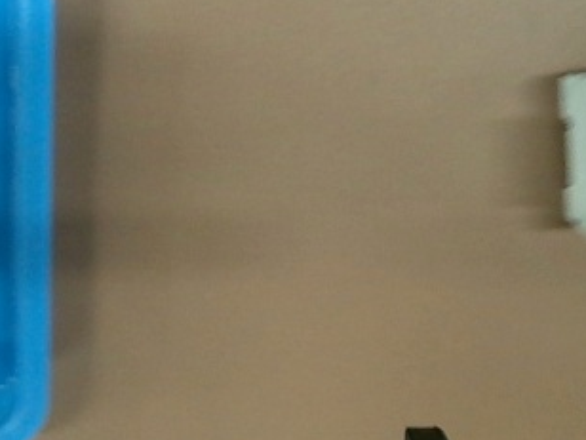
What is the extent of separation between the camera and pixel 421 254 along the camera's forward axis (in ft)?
1.26

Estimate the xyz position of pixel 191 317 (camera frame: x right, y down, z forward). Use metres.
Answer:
(-0.054, 0.050, 0.387)

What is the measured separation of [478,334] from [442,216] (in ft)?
0.23

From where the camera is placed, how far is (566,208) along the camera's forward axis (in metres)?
0.38

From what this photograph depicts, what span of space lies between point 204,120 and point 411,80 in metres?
0.10

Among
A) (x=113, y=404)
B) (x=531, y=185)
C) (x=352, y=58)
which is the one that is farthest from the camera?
(x=113, y=404)

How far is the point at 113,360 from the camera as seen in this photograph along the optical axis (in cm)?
39.2

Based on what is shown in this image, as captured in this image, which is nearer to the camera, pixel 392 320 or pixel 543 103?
pixel 543 103

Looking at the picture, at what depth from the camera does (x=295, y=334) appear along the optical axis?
394mm

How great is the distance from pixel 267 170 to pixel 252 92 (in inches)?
1.56

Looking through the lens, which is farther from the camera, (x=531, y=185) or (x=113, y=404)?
(x=113, y=404)

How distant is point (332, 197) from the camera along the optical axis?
0.37 meters

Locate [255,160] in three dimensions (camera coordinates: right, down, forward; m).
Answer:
(-0.019, -0.029, 0.362)

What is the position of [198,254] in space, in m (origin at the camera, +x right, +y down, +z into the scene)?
(-0.048, 0.017, 0.376)

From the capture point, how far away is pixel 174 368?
0.40m

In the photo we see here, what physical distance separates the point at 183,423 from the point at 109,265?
0.326 ft

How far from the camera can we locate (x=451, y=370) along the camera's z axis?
1.334 ft

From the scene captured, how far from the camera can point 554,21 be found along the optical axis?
351mm

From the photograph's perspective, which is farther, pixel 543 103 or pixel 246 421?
pixel 246 421

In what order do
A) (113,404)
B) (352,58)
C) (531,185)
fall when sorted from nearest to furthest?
(352,58), (531,185), (113,404)

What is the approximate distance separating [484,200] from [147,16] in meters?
0.19

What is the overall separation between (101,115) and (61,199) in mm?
48

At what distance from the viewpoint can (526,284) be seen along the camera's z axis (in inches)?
15.49
